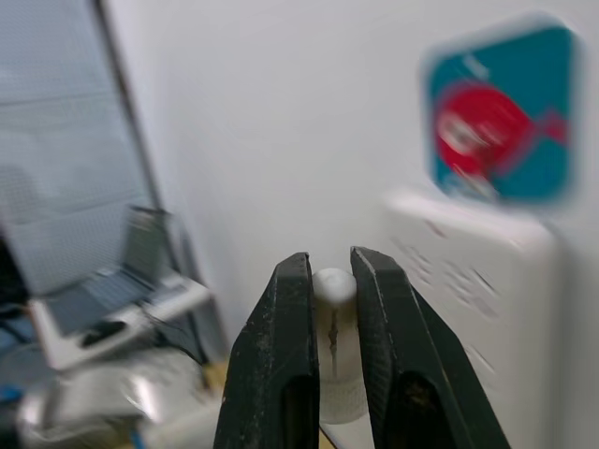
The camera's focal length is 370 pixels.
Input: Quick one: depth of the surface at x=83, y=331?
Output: That's 31 in.
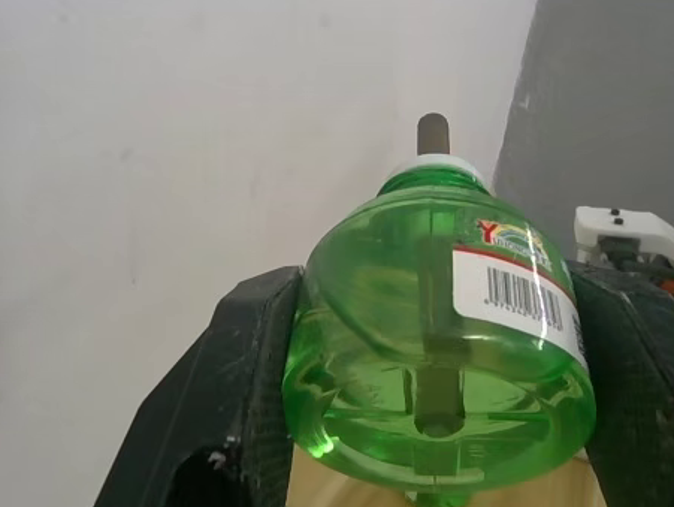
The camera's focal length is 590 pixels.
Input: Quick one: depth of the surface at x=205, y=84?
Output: That's 10 in.
